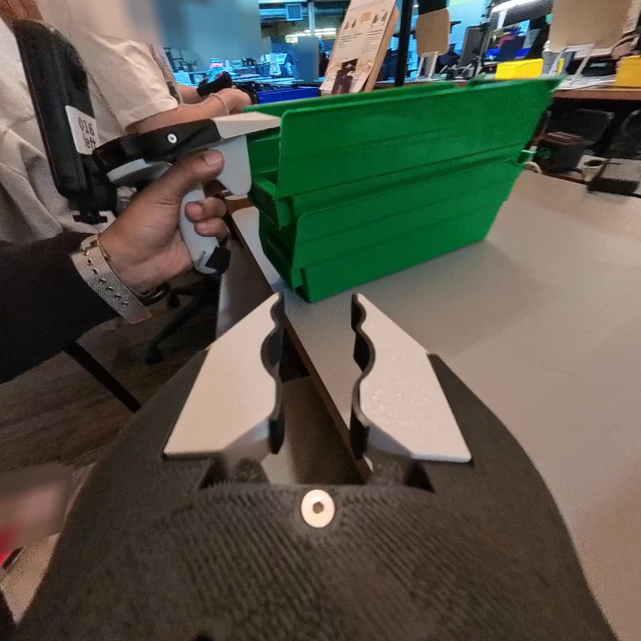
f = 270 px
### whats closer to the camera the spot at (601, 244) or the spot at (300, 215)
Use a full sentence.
Of the spot at (601, 244) and the spot at (300, 215), the lower depth value goes to the spot at (300, 215).

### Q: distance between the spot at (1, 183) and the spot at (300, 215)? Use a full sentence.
The segment joining the spot at (1, 183) and the spot at (300, 215) has a length of 30.8 inches.

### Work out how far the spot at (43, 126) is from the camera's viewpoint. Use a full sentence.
The distance from the camera to the spot at (43, 126) comes out to 7.9 inches.

